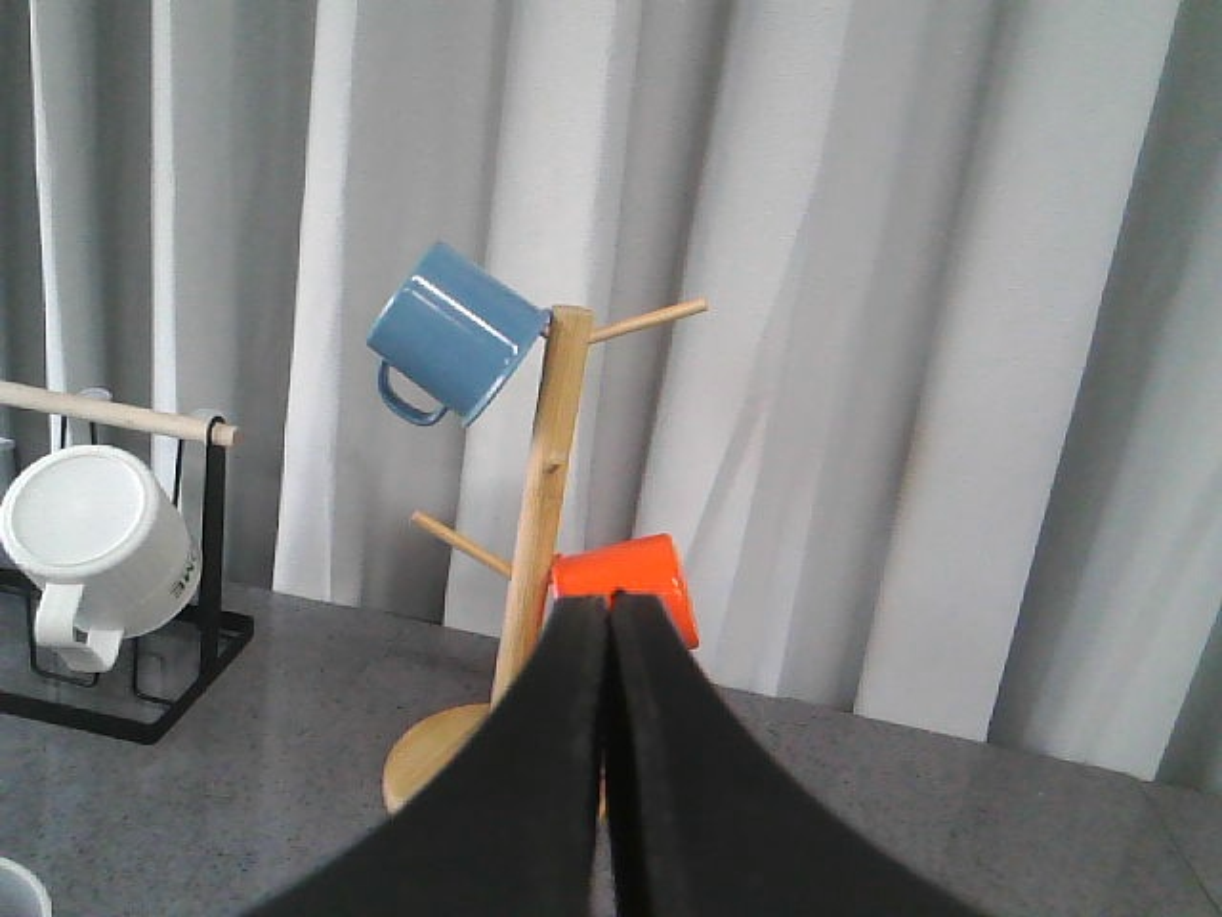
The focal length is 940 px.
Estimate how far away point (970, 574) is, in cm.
63.7
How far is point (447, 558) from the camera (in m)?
0.737
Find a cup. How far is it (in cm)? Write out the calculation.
Position in the image: (455, 329)
Edge pixels: (386, 305), (503, 384)
Span in pixels = √((503 − 386)² + (384 − 305)²) = 141 px
Actual span ≈ 6.7 cm
Distance from the camera = focal length × actual span / span in pixels = 940 × 6.7 / 141 = 44.7 cm
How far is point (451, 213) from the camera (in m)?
0.645
